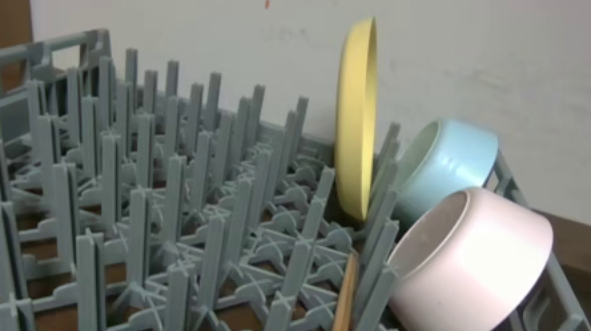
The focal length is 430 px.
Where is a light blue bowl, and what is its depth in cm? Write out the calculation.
Pixel: (446, 164)
Endpoints: (397, 188), (493, 133)
Size in the image = sqrt((493 - 397)**2 + (188 - 133)**2) = 111 px
Actual size ~ 9.5 cm
Depth = focal length * actual size / size in the image = 430 * 9.5 / 111 = 36.8 cm
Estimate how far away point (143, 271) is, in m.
0.301
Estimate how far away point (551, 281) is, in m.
0.269
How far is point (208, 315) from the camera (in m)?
0.296
